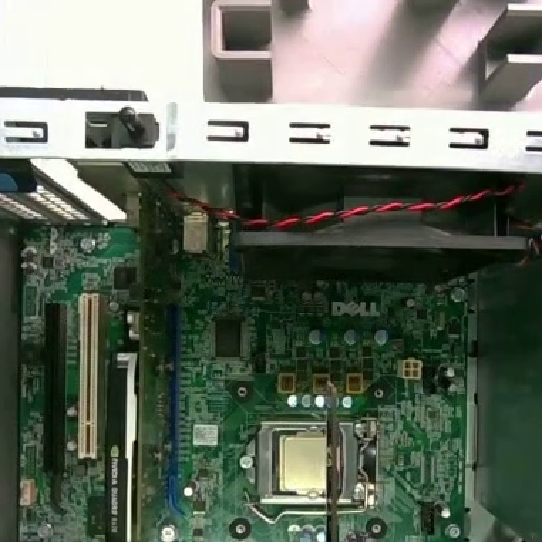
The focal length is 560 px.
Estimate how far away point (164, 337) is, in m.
0.272
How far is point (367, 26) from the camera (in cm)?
32.0
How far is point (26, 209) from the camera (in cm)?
26.9
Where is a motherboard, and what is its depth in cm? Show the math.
Location: (181, 380)
Edges: (21, 434), (465, 441)
Size in the image = √((465 - 21)² + (441 - 434)²) = 444 px
Actual size ≈ 24.3 cm
Distance from the camera = focal length · actual size / size in the image = 560 · 24.3 / 444 = 30.6 cm
